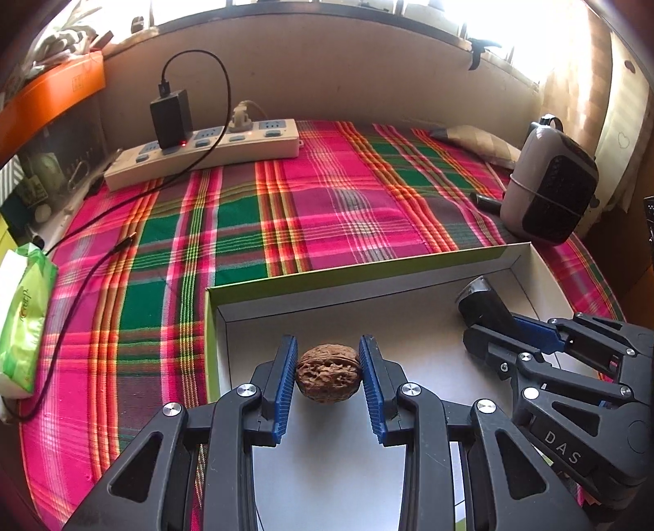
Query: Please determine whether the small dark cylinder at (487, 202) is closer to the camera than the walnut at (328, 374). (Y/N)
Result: N
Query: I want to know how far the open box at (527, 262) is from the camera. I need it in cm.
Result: 16.6 cm
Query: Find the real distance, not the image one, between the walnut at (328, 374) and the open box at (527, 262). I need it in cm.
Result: 19.2 cm
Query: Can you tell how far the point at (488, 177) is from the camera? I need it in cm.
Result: 31.2 cm
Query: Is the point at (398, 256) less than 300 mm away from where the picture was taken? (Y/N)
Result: Y
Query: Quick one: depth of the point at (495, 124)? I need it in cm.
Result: 39.5 cm
